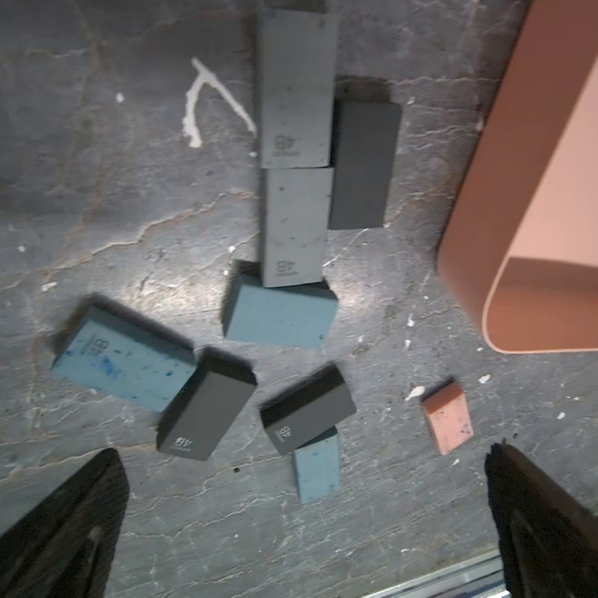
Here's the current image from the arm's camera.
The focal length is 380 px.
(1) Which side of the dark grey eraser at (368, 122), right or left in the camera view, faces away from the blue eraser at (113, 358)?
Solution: Right
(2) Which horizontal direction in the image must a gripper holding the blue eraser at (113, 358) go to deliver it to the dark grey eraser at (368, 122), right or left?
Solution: Right
